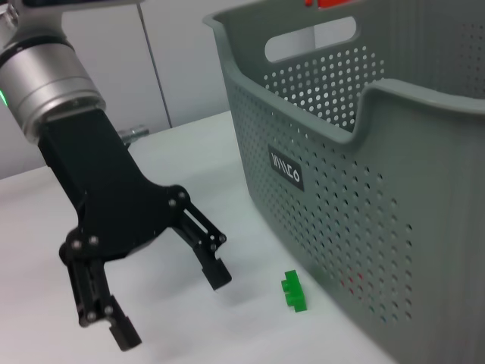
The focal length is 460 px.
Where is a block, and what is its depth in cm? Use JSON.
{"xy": [294, 291], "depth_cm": 35.4}
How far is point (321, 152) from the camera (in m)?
0.275
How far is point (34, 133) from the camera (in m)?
0.315
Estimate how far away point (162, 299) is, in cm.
39.2
